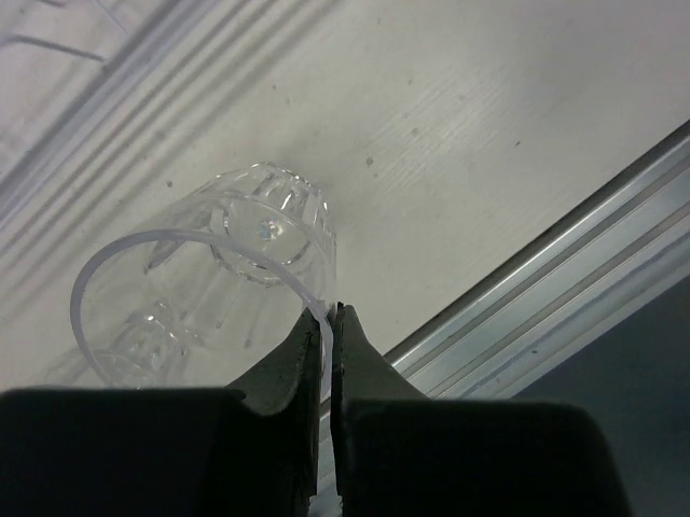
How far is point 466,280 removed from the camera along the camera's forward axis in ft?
0.959

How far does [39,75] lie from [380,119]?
19.1 centimetres

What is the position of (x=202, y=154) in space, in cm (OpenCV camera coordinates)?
(-9.0, -6.4, 25.0)

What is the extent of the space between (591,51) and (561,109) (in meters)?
0.034

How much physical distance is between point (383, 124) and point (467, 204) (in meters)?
0.075

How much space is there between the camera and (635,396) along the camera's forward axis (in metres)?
0.338

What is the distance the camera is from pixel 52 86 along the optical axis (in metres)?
0.232

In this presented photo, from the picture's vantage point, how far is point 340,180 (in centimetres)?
26.1

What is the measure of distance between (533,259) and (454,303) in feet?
0.201

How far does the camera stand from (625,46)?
0.791 ft

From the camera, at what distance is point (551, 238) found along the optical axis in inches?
11.11

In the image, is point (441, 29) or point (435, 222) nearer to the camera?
point (441, 29)

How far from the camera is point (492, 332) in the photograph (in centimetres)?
30.6

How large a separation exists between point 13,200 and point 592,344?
0.405 metres

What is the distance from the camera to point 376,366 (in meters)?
0.092

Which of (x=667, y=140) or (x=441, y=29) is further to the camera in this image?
(x=667, y=140)

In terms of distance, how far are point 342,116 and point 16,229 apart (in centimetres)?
21.5

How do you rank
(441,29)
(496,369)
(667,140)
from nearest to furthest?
(441,29) < (667,140) < (496,369)

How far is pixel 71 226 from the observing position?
0.262 meters

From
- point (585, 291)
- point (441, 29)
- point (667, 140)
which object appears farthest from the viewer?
point (585, 291)

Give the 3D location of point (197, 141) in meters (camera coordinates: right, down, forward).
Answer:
(-0.091, -0.071, 0.247)

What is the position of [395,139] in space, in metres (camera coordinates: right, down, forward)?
(0.026, -0.074, 0.253)
